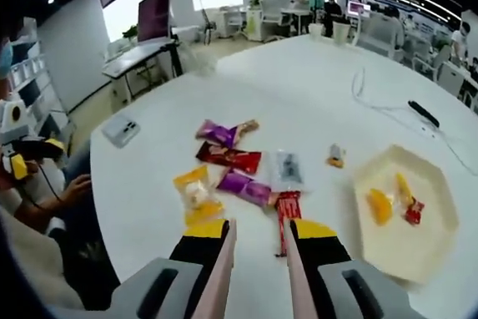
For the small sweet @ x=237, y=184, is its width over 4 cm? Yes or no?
no
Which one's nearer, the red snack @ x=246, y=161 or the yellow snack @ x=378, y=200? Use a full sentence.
When the red snack @ x=246, y=161 and the yellow snack @ x=378, y=200 are compared by distance to the camera, the closer is the yellow snack.
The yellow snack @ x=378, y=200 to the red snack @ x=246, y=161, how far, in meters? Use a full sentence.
The estimated distance from the red snack @ x=246, y=161 to the yellow snack @ x=378, y=200 is 0.19 m.
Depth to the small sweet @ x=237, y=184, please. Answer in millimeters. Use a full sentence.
From the lens, the small sweet @ x=237, y=184 is about 214 mm away.
